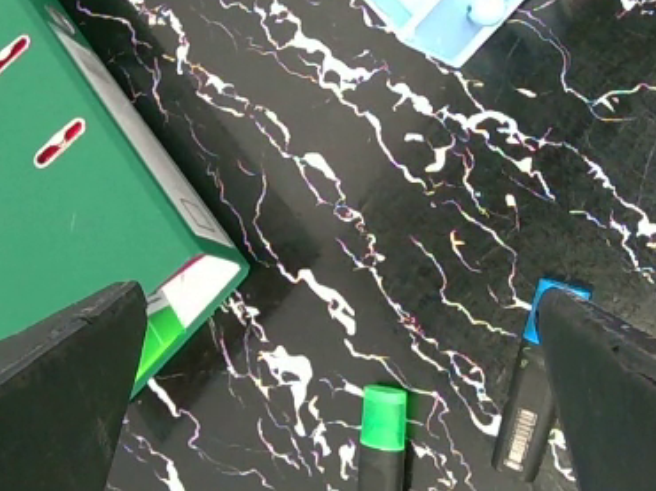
Give the along-axis distance from the fingertip plane to the green-capped marker near x=385, y=403. I need it in m. Roughly is fine. -> 0.09 metres
State the lateral offset of the green-capped marker near x=385, y=403 with respect to the gripper tips. I need it in m. Roughly is fine. -> Right: 0.02 metres
